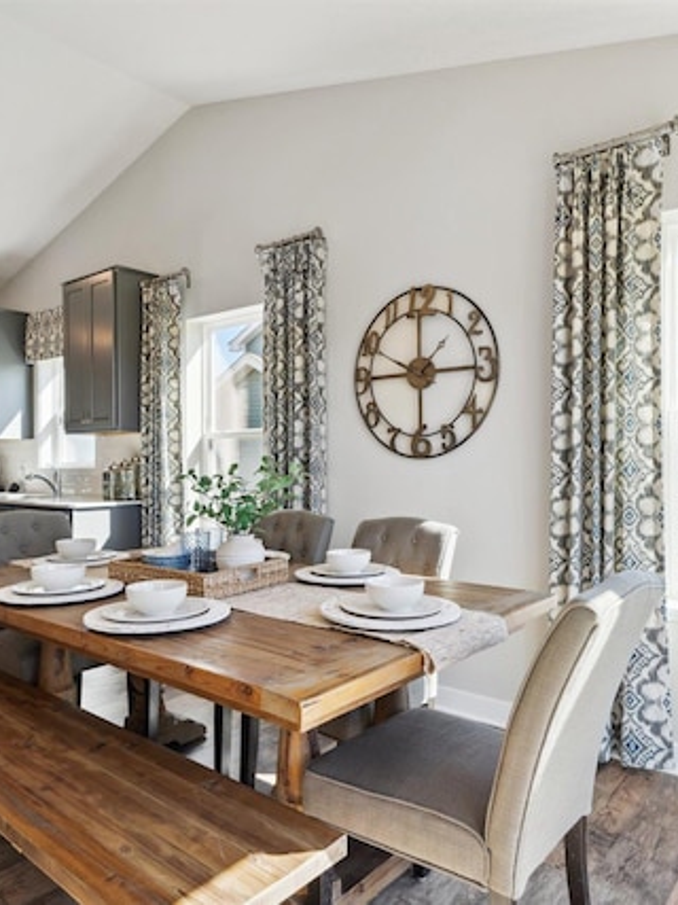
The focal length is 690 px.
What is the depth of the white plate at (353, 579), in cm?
224.2
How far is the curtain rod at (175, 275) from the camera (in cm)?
458.6
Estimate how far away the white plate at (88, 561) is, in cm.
252.0
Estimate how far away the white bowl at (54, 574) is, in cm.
203.1
